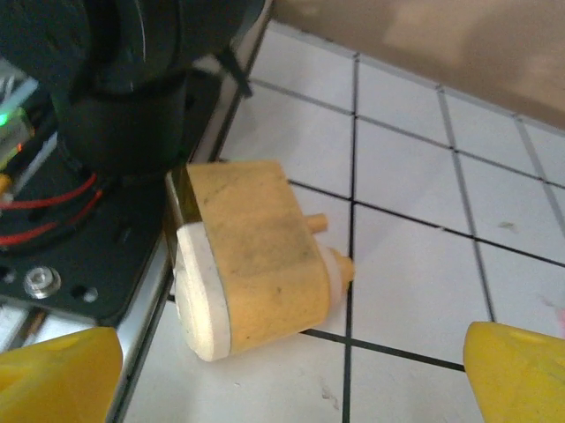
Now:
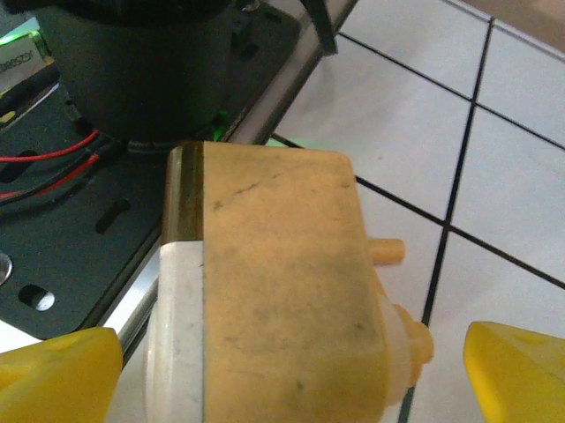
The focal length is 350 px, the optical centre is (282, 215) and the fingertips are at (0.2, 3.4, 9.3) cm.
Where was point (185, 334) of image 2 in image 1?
[207, 272]
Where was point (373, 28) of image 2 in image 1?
[274, 73]
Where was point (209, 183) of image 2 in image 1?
[197, 189]
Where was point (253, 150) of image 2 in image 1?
[218, 166]
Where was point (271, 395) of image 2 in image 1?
[264, 297]
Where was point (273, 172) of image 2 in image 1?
[233, 177]
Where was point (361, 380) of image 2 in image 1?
[312, 283]
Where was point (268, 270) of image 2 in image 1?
[246, 232]
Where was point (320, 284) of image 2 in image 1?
[278, 234]
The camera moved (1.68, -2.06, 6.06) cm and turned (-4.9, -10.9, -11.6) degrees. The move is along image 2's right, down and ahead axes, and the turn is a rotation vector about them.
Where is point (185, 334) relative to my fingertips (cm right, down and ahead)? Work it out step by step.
Match in image 1: (207, 272)
Lens distortion: small
Without the rotation = (207, 272) rotated by (4.9, 10.9, 11.6) degrees = (268, 232)
Disparity in y = 232 − 334 = -102 px
Pixels from centre = 232 − 215 = 17 px
Depth = (focal length × move down − pixels from centre × move ahead) / disparity = (350 × (-2.06) − 17 × 6.06) / (-102) = (-721 − 103.02) / (-102) = -824.02 / (-102) = 8.1 cm
Right of the camera = (x − centre x) × depth / focal length = (185 − 282) × 8.1 / 350 = -2.2 cm
Down from the camera = (y − centre y) × depth / focal length = (334 − 215) × 8.1 / 350 = 2.8 cm
Offset = (right, down, depth) − fingertips = (-2.2, 2.8, 8.1) − (0.2, 3.4, 9.3) = (-2.4, -0.6, -1.2) cm
If I closed now, would that point be between the fingertips? maybe
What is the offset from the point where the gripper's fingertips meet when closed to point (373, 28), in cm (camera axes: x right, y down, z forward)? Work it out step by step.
Match in image 1: (274, 73)
Lens distortion: small
Without the rotation = (274, 73) rotated by (4.9, 10.9, 11.6) degrees = (376, 42)
Disparity in y = 42 − 28 = 14 px
Pixels from centre = 42 − 215 = -173 px
Depth = (focal length × move down − pixels from centre × move ahead) / disparity = (350 × (-2.06) − (-173) × 6.06) / 14 = (-721 − (-1048.38)) / 14 = 327.38 / 14 = 23.4 cm
Right of the camera ≈ 6.2 cm
Down from the camera ≈ -12.6 cm
Offset = (right, down, depth) − fingertips = (6.2, -12.6, 23.4) − (0.2, 3.4, 9.3) = (6.0, -16.0, 14.1) cm
If I closed now, would that point be between the fingertips? no
